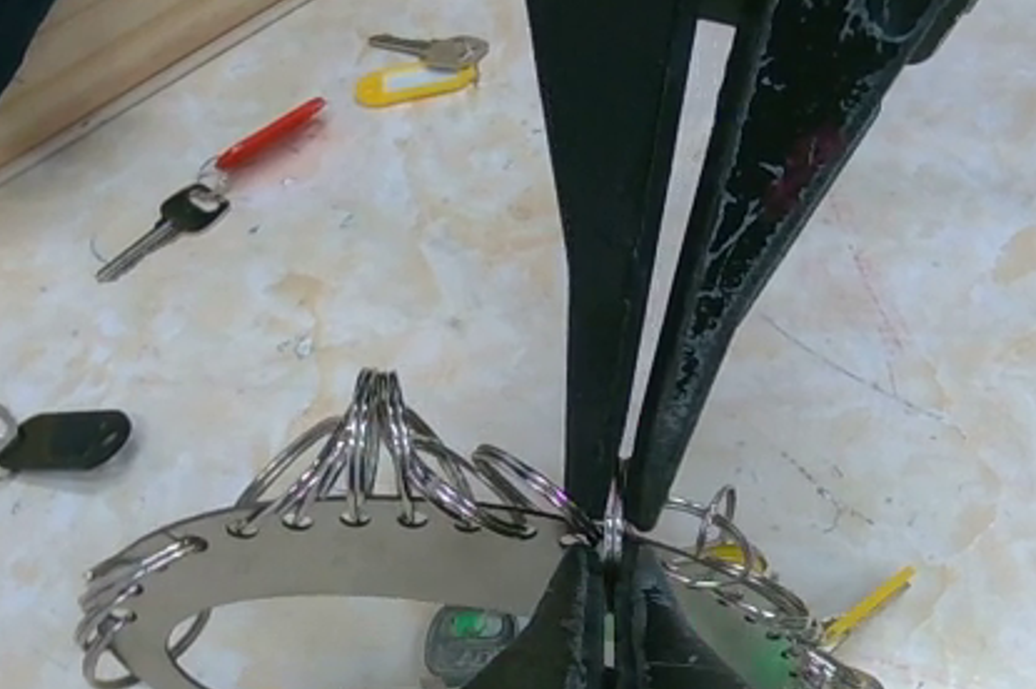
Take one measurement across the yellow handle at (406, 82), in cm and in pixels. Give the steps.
Real size ~ 4.9 cm
Edges: (354, 93), (474, 69)
Size in the image = sqrt((474 - 354)**2 + (93 - 69)**2) = 122 px
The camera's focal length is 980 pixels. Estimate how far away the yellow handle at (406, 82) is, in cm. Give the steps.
Depth = focal length * real size / size in the image = 980 * 4.9 / 122 = 39.4 cm
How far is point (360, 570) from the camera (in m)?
0.149
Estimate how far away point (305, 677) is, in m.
0.251
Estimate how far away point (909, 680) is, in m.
0.236
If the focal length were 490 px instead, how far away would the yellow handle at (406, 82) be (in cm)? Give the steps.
Depth = focal length * real size / size in the image = 490 * 4.9 / 122 = 19.7 cm
